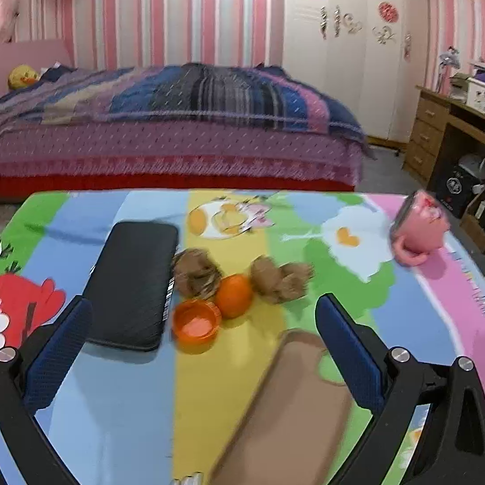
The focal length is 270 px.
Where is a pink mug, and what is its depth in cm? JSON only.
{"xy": [419, 226], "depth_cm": 26.0}
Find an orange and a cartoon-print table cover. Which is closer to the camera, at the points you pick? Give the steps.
Orange: at (235, 294), depth ≈ 22.9 cm
Cartoon-print table cover: at (134, 424), depth ≈ 15.2 cm
Depths: 15.2 < 22.9
Answer: cartoon-print table cover
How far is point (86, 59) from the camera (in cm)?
244.7
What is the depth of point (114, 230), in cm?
30.0
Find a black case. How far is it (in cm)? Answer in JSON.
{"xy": [129, 286], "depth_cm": 24.0}
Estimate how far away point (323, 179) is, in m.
1.021
